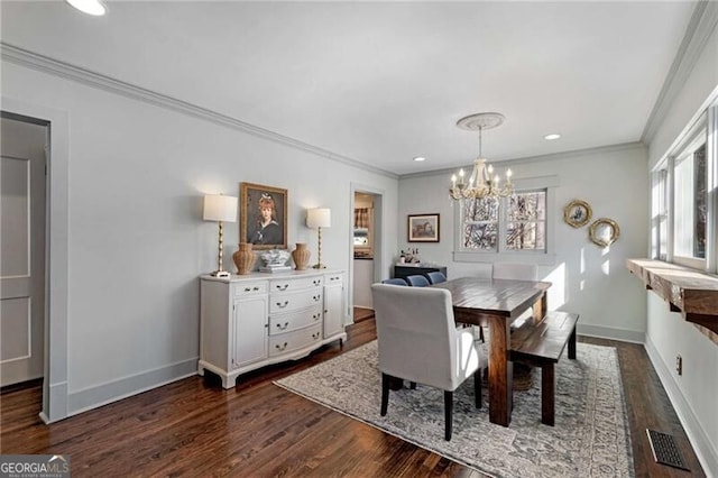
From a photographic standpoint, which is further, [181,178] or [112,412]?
[181,178]

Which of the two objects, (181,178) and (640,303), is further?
(640,303)

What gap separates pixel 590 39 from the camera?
1992mm

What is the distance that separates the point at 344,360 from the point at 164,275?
192 centimetres

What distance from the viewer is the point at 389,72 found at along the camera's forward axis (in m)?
2.39

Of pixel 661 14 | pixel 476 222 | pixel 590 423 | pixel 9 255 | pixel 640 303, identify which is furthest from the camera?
pixel 476 222

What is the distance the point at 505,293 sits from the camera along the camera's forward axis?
2994 mm

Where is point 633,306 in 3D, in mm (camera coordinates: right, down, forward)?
(3409, 844, 4148)

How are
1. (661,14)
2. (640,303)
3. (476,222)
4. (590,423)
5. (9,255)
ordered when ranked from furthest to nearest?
(476,222) > (640,303) > (9,255) > (590,423) > (661,14)

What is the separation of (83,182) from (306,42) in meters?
1.94

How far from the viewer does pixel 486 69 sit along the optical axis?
233 centimetres

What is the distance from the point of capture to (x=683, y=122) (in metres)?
2.38

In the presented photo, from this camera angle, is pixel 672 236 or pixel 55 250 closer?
pixel 55 250

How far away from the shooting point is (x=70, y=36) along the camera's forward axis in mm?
2035

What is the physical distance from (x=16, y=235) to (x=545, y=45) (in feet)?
14.6

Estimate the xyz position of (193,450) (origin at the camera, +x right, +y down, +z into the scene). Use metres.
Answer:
(-0.99, 1.27, 2.00)

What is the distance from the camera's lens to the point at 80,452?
1967 millimetres

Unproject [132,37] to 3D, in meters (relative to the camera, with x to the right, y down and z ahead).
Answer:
(-1.38, -1.23, 2.04)

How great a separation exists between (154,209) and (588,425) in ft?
12.1

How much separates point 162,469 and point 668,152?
174 inches

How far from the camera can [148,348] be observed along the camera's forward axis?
2836 mm

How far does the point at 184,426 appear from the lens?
2.25 metres

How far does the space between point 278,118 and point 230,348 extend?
2.23 m
